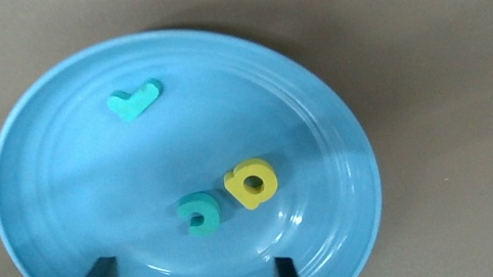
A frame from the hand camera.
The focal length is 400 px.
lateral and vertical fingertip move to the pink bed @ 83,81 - Pink bed not found.
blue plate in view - Yes.
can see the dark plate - No.
